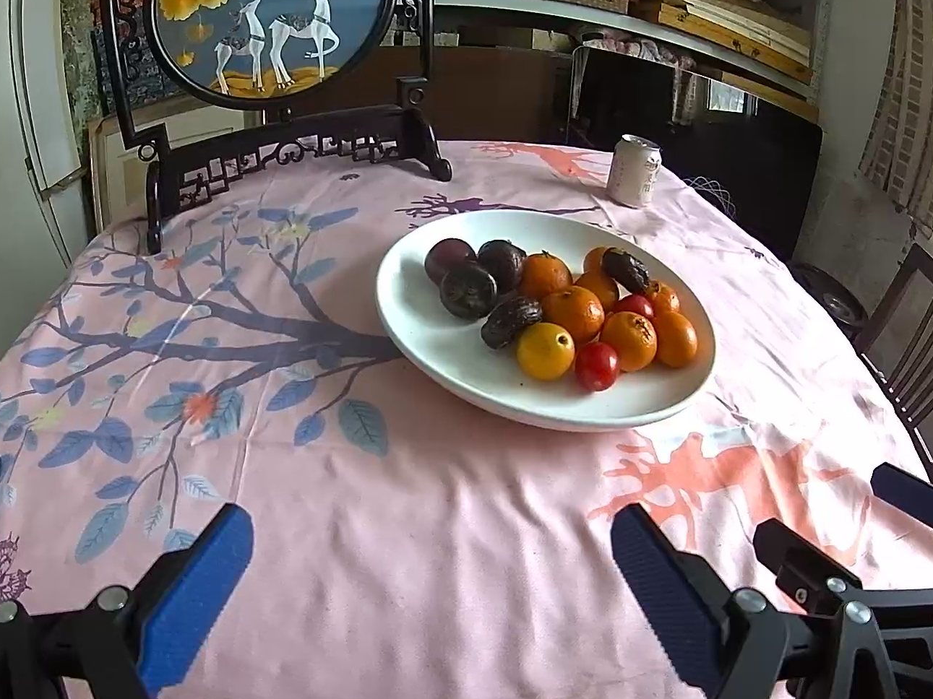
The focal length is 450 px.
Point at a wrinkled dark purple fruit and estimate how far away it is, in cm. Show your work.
Pixel: (452, 252)
Endpoints: (426, 271), (468, 244)
Size in the image = √((468 - 426)² + (271 - 244)²) = 50 px
Physical size ≈ 3.8 cm
Depth = focal length · physical size / size in the image = 450 · 3.8 / 50 = 34.2 cm
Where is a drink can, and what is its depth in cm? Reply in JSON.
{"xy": [637, 160], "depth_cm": 46.9}
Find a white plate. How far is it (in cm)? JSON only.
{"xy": [439, 343], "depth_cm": 29.9}
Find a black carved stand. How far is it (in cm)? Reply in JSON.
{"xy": [183, 177], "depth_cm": 44.6}
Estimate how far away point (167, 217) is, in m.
0.470
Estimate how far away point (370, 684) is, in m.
0.158
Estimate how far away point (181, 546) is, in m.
0.195
